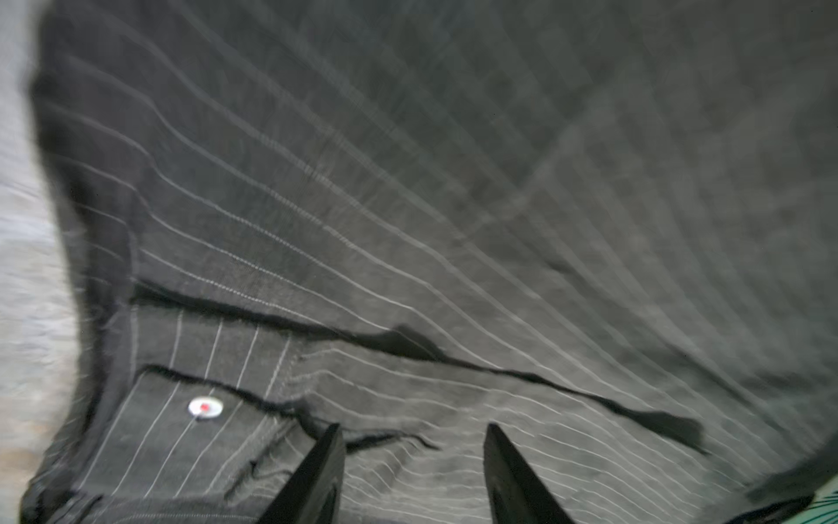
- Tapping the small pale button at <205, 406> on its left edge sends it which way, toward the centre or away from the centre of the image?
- Toward the centre.
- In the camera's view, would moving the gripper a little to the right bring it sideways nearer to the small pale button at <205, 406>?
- No.
